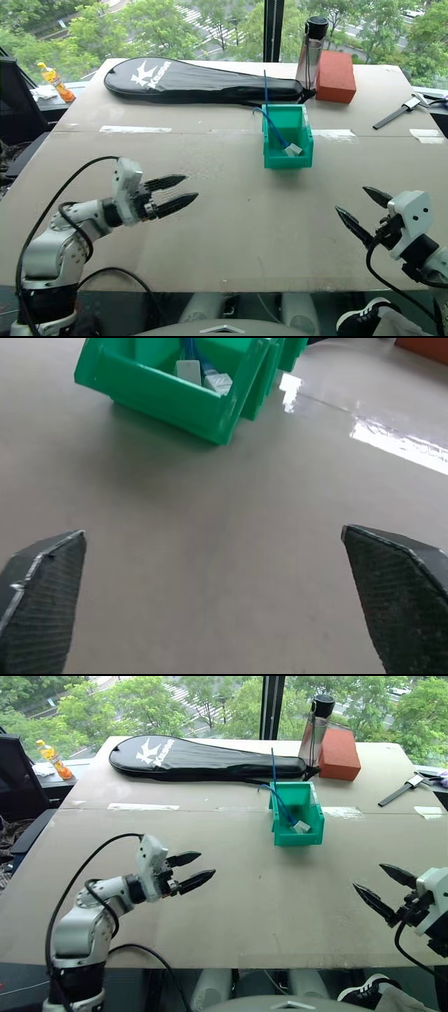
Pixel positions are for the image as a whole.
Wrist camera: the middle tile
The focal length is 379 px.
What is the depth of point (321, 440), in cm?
29.8
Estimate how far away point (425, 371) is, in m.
0.401
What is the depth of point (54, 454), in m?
0.261
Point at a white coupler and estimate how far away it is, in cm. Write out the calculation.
Position in the image: (190, 372)
Opposite edges: (176, 372), (200, 372)
Apparent size = 200 - 176 = 24 px
Actual size: about 1.9 cm
Depth = focal length * actual size / apparent size = 379 * 1.9 / 24 = 30.0 cm
